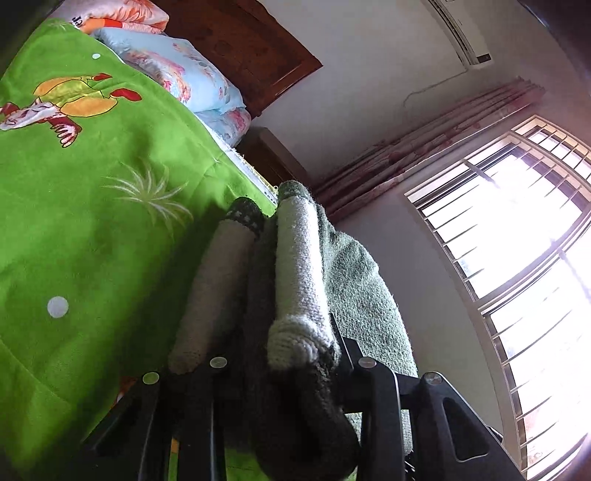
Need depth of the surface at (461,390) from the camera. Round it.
Approximately 19 inches
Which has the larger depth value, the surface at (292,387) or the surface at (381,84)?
The surface at (381,84)
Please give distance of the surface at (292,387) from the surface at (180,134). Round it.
Approximately 9 inches
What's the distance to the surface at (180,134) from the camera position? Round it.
Approximately 7 inches
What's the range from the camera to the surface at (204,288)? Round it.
Approximately 5 inches
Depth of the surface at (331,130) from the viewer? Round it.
Approximately 57 inches
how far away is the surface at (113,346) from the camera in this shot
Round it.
Approximately 3 inches
